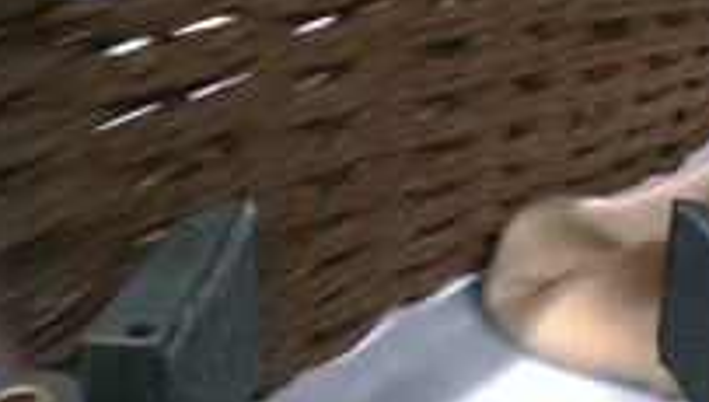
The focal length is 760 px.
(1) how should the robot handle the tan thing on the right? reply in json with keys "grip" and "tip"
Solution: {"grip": "gentle", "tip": "close the jaws slowly around it and check it's held before lifting"}
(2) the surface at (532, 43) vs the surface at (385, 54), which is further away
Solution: My answer is the surface at (532, 43).
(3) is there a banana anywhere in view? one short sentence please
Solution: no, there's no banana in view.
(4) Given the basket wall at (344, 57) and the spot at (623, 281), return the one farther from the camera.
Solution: The spot at (623, 281) sits farther back.
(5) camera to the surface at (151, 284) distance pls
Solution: About 81 millimetres.
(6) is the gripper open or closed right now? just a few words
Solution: it's open
